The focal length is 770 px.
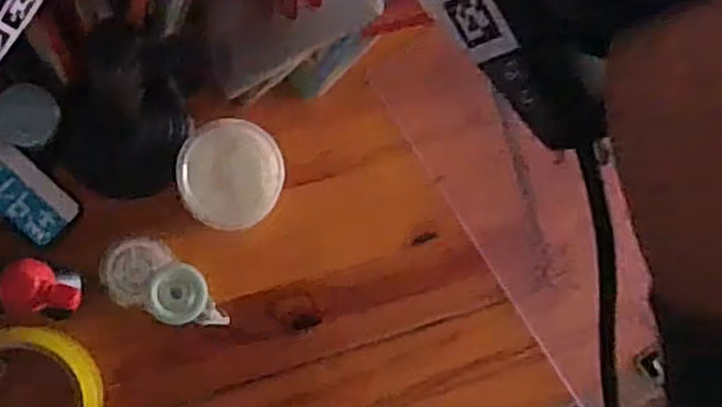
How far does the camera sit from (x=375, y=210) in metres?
0.554

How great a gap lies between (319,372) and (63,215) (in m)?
0.205

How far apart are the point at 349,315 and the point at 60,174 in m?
0.219

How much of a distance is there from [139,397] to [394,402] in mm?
178

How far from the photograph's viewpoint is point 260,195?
1.584 feet

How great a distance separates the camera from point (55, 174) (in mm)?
493

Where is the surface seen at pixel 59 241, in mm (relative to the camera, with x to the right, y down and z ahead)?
(-200, 25, 497)

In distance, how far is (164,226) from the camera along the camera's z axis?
514mm

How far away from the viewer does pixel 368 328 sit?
55.0 centimetres

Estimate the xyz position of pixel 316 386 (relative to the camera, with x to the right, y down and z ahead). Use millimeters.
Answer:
(-32, 128, 541)

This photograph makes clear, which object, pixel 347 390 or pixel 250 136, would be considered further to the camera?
pixel 347 390

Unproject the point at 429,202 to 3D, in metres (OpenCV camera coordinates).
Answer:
(0.048, 0.000, 0.554)

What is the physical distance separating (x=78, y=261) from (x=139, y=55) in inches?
5.56

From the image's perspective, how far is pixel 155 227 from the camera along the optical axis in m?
0.511

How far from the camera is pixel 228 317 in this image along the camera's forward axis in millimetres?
510

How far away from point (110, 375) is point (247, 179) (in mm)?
158

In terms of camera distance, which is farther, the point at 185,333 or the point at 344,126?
the point at 344,126

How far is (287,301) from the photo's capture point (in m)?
0.528

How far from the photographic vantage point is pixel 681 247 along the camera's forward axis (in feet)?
0.559

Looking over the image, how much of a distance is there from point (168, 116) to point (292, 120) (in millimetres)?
92

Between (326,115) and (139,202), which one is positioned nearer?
(139,202)
